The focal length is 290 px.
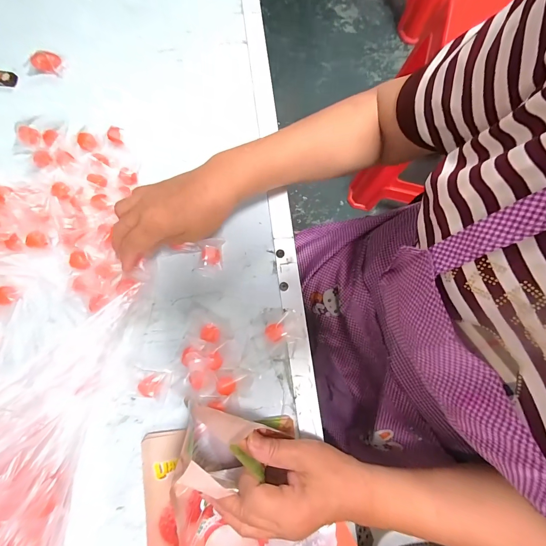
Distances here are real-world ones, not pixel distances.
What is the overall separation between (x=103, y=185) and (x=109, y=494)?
0.336 m

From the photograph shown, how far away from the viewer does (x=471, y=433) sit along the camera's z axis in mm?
221

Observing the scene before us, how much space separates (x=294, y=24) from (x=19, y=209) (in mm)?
1377

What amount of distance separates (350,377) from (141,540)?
29.4 cm

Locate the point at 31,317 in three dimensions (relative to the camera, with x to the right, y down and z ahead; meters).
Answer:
(-0.272, 0.050, 0.329)

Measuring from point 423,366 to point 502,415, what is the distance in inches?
2.29

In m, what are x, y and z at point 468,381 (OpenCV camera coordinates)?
(0.142, 0.079, 0.212)

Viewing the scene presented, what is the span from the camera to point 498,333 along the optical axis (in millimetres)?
199

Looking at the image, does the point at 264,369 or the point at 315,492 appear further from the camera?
the point at 264,369

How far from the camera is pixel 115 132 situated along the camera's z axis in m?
0.356

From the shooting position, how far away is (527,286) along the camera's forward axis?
0.603 ft

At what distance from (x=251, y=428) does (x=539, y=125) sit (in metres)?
0.296

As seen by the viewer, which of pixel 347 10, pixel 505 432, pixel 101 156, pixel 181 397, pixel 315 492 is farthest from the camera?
pixel 347 10

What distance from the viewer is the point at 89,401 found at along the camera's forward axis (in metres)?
0.277

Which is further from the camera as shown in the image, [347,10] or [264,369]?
[347,10]

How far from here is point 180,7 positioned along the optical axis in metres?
0.402

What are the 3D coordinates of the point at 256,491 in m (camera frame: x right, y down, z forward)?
(-0.013, 0.175, 0.234)

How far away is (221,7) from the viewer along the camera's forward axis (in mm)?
402

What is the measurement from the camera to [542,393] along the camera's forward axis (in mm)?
182

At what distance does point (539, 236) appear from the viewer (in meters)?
0.176

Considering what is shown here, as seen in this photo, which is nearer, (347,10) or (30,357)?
(30,357)

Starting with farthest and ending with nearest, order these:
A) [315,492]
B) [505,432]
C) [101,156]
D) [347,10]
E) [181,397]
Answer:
[347,10] > [101,156] > [181,397] > [315,492] > [505,432]

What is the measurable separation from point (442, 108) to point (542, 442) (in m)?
0.250
